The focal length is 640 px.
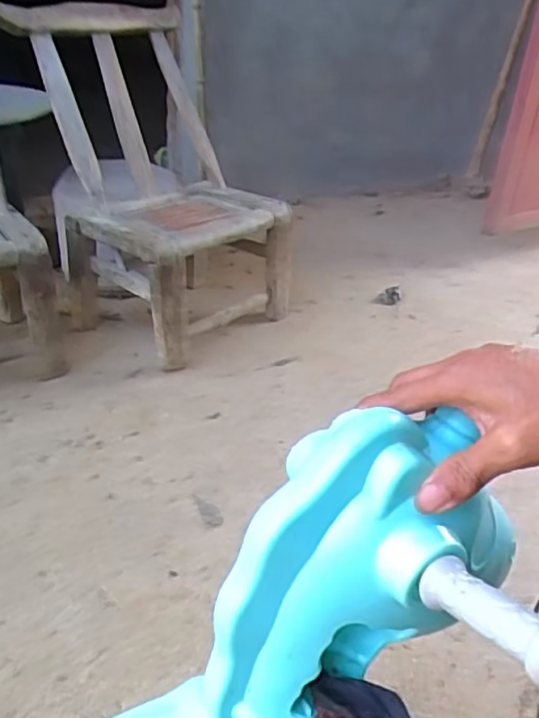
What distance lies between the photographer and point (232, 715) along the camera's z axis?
40.4 cm

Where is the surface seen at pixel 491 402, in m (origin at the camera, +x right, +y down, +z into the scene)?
(0.120, 0.024, 0.348)

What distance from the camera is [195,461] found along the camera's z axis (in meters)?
1.026

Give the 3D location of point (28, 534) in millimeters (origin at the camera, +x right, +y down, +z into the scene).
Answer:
(-333, 243, 869)

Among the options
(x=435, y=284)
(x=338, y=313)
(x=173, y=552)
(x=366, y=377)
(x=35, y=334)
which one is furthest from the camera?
(x=435, y=284)

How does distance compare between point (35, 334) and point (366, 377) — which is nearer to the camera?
point (35, 334)

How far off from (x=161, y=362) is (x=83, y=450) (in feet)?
0.907

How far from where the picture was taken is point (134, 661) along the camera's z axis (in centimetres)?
71.2

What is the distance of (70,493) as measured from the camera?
0.946 metres

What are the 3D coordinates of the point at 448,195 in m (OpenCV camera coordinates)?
(0.671, -0.613, 2.426)

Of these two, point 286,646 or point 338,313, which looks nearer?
point 286,646

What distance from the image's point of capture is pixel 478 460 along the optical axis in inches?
13.34

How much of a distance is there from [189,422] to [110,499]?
0.236 meters

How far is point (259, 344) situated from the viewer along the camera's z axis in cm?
134.8

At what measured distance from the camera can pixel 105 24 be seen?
4.247ft

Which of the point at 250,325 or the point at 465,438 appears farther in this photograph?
the point at 250,325

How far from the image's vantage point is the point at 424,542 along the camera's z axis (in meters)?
0.351

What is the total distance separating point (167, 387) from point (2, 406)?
0.295 m

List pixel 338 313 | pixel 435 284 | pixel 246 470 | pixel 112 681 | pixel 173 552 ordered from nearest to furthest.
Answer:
pixel 112 681
pixel 173 552
pixel 246 470
pixel 338 313
pixel 435 284

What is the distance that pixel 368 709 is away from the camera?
0.396m

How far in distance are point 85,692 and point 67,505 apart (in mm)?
298

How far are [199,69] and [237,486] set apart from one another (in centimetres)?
141.1

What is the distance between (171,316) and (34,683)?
0.667 m
